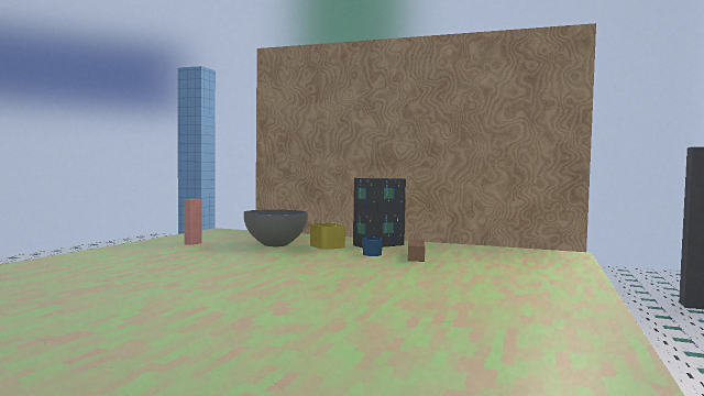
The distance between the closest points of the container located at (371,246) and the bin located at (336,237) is 9 cm.
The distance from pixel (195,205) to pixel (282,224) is 22 cm.
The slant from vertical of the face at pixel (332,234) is 0 deg.
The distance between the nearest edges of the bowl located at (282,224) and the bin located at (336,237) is 1 cm.
